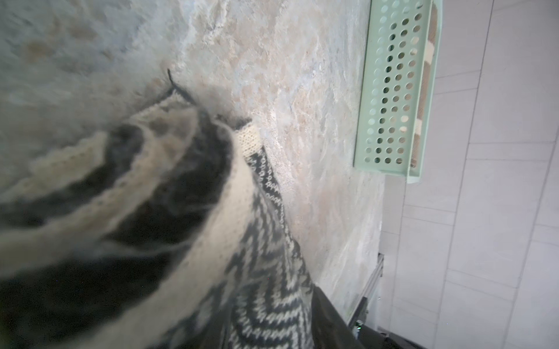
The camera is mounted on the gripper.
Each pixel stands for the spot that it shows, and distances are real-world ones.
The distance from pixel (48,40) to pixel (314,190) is 0.22 m.
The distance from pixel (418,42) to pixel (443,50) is 0.38 m.
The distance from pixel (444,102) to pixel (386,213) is 0.34 m.
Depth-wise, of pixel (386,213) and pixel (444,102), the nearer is pixel (444,102).
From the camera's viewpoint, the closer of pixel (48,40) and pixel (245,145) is pixel (48,40).
